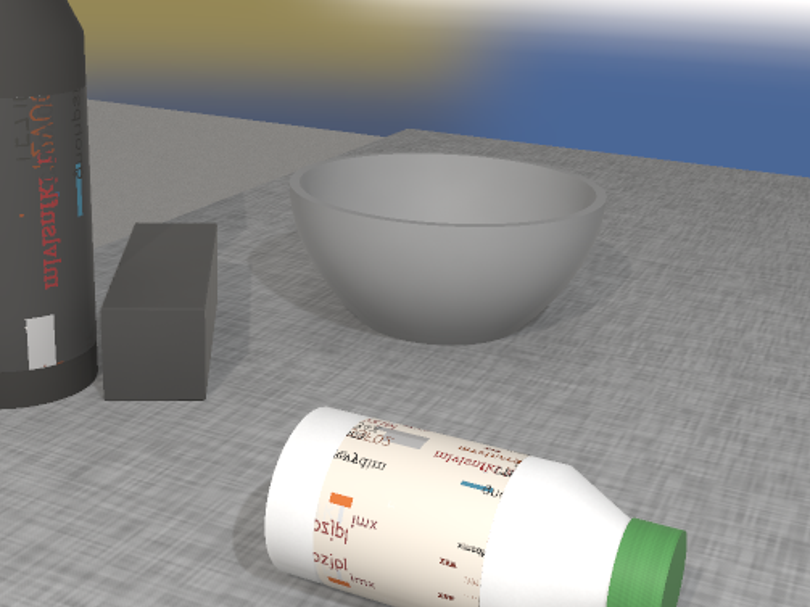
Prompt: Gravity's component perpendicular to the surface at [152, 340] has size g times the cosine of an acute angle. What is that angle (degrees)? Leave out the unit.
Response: 90

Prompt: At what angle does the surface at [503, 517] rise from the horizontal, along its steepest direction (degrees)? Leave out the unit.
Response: 44

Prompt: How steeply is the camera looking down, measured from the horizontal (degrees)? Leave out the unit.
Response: 19

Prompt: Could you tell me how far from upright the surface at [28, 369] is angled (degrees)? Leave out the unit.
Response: 1

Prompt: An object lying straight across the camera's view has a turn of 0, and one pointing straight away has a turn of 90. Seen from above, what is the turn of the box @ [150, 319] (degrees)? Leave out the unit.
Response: 83

